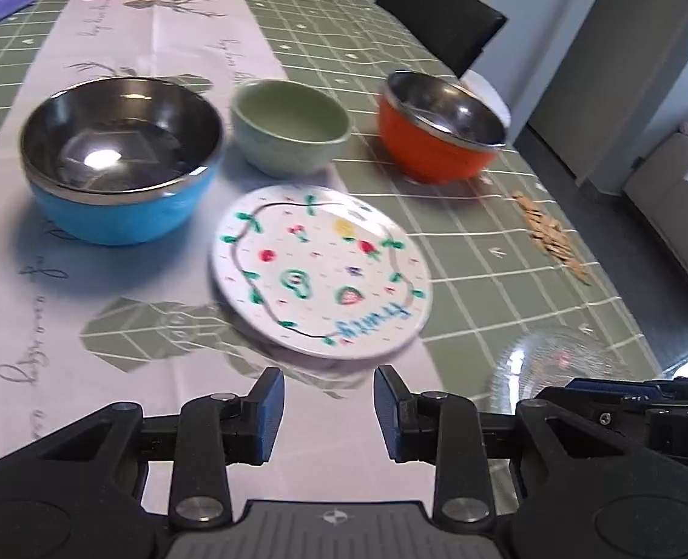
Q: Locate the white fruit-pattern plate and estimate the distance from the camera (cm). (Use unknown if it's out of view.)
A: [321, 269], 29.6cm
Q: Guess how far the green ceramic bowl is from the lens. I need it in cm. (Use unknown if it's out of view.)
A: 37.2cm
